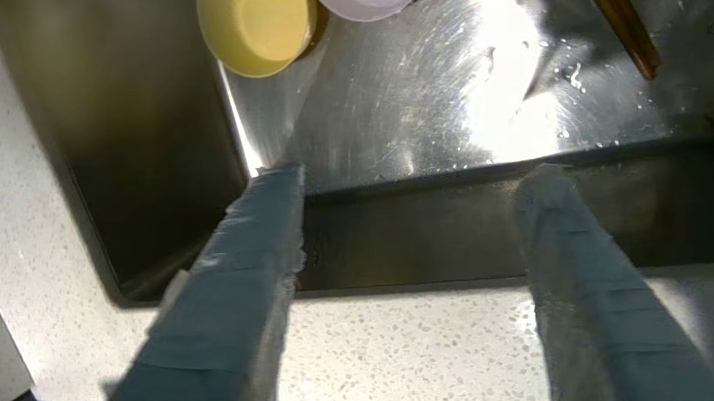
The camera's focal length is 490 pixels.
**Please identify which of the spot at [344, 301] and the spot at [49, 371] is nearest the camera.**
spot at [344, 301]

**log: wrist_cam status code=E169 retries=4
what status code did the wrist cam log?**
E169

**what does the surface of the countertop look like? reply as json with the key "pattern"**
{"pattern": "speckled"}

**From the camera, how far is the spot at [391, 153] (metres)? Leave out the unit.**
0.500

**I'm checking: the yellow-green bowl located at [256, 6] further than 0.25 meters from the camera?**
Yes.

**How far from the camera would you say the spot at [171, 213] is (metres)? Leave out the unit.**
0.475

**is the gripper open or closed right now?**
it's open

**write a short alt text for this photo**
A robot gripper reaches over a metal sink with a yellow container near the top.

